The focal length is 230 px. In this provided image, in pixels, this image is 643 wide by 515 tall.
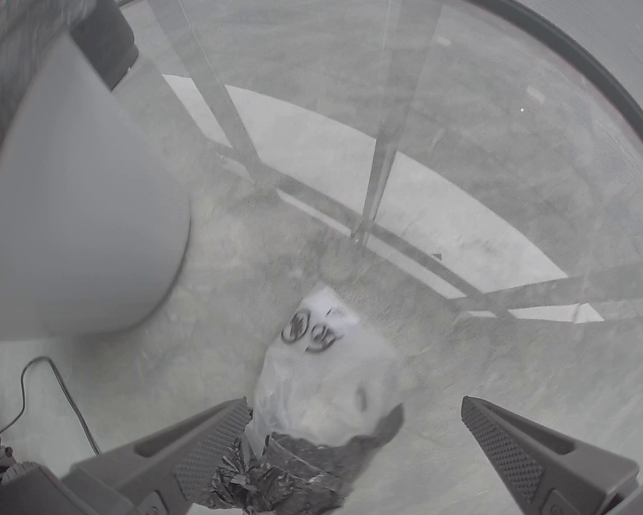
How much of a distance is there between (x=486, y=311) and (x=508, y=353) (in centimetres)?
4.2

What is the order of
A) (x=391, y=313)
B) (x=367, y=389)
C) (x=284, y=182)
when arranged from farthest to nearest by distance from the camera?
(x=284, y=182), (x=391, y=313), (x=367, y=389)

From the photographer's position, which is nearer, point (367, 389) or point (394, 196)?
point (367, 389)

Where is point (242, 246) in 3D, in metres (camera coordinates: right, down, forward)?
(-0.067, -0.010, 0.192)

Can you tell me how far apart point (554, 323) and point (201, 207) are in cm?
34.3

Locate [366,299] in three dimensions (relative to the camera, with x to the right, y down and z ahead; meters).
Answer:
(0.033, 0.031, 0.165)

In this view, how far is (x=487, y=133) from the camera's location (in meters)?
0.186

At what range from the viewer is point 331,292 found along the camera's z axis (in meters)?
0.173

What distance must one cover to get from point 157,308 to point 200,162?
14.7 cm

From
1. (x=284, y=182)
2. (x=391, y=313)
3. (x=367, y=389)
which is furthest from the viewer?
(x=284, y=182)

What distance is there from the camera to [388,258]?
17.1cm

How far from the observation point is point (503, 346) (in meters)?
0.138

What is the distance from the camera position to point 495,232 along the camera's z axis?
0.162 metres

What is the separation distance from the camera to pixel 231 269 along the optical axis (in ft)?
0.619

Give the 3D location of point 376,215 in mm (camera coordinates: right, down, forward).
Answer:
(44, -34, 181)

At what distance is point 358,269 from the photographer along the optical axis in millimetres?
173

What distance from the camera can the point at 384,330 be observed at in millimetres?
158

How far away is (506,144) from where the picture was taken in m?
0.182

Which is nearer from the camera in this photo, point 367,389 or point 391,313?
point 367,389

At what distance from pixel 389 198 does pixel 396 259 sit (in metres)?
0.052

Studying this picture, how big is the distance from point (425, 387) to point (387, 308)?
0.217 feet

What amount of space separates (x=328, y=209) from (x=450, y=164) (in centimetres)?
11.8
